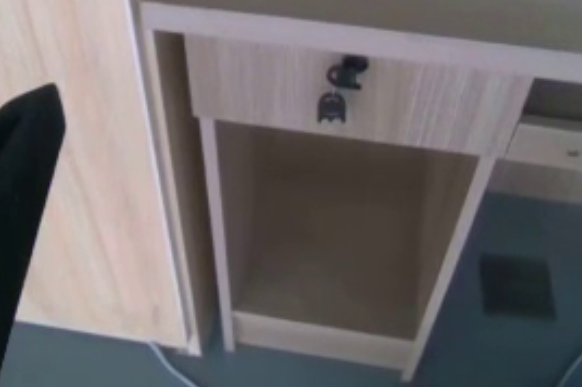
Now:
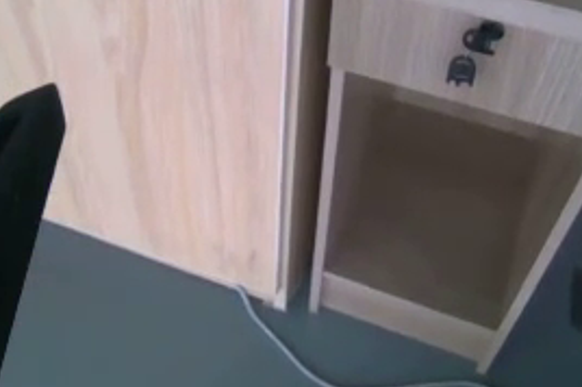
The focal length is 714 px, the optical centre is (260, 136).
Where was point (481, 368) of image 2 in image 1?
[406, 375]
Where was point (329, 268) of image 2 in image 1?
[237, 307]
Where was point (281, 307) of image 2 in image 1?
[196, 353]
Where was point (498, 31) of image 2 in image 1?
[362, 64]
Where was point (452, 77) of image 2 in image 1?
[324, 114]
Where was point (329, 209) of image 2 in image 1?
[225, 253]
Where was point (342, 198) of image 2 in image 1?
[239, 235]
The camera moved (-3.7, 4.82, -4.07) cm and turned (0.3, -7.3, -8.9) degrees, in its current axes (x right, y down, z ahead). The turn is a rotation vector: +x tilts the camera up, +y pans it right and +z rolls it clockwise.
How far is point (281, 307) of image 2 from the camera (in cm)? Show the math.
Match in image 1: (196, 353)
Lens distortion: small
Without the rotation = (196, 353) rotated by (-0.3, 7.3, 8.9) degrees = (254, 350)
Shift in y = 350 - 307 = 43 px
Pixels from centre = 350 - 136 = 214 px
Depth = (focal length * move down - pixels from centre * move ahead) / shift = (714 * 4.82 - 214 * (-4.07)) / 43 = (3441.48 - (-870.98)) / 43 = 4312.46 / 43 = 100.3 cm
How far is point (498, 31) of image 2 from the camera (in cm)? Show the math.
Match in image 1: (362, 64)
Lens distortion: small
Without the rotation = (362, 64) rotated by (-0.3, 7.3, 8.9) degrees = (467, 90)
Shift in y = 90 - 31 = 59 px
Pixels from centre = 90 - 136 = -46 px
Depth = (focal length * move down - pixels from centre * move ahead) / shift = (714 * 4.82 - (-46) * (-4.07)) / 59 = (3441.48 - 187.22) / 59 = 3254.26 / 59 = 55.2 cm
